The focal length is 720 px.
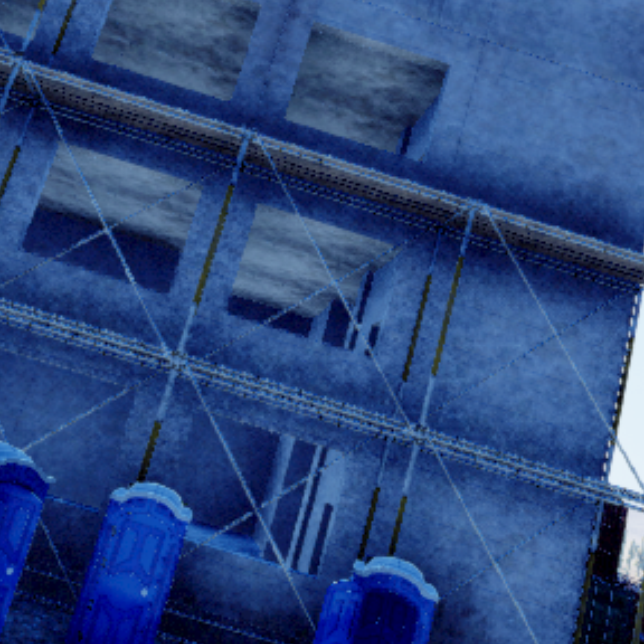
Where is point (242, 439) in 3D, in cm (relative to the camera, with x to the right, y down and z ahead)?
(-285, 400, 2464)

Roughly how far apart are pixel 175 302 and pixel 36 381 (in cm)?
897

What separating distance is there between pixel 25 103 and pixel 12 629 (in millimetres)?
8912

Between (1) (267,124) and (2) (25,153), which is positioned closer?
(2) (25,153)

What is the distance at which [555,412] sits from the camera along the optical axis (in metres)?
14.1

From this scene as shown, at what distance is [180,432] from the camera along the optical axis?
1260 centimetres

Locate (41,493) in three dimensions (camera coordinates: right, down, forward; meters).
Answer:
(-3.71, 2.24, 9.11)

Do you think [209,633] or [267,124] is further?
[267,124]

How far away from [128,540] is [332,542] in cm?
444

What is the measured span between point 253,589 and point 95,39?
10678mm

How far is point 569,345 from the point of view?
564 inches

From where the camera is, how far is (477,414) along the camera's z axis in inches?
542

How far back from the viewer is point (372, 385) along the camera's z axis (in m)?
13.4

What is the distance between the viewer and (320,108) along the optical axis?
1874 cm

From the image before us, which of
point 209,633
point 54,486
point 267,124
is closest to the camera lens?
point 209,633

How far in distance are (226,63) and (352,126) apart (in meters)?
3.83

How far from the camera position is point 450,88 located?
47.9ft

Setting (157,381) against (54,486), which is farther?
(54,486)

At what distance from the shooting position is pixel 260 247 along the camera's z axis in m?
18.2

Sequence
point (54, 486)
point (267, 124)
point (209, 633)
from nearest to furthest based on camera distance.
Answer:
point (209, 633), point (267, 124), point (54, 486)

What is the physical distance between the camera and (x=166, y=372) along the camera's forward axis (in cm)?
1245

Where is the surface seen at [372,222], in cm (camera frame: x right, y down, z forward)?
(89, -193, 1387)

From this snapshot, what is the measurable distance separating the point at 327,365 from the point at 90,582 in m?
5.70
